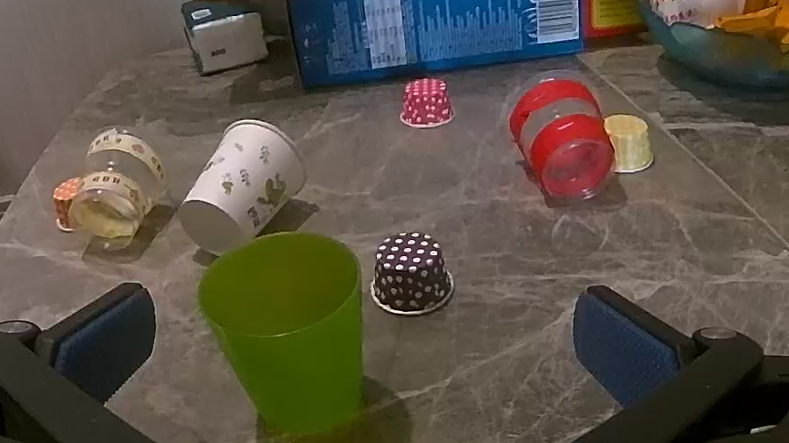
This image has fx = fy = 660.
> If this photo were mirrored horizontally, which would appear on the right, the polka-dot cup at (410, 268) or the green plastic cup at (282, 304)?
a) the polka-dot cup
b) the green plastic cup
b
> If the image were rotated 90 degrees clockwise, would the polka-dot cup at (410, 268) be below or above the green plastic cup at (282, 304)?
a) below
b) above
a
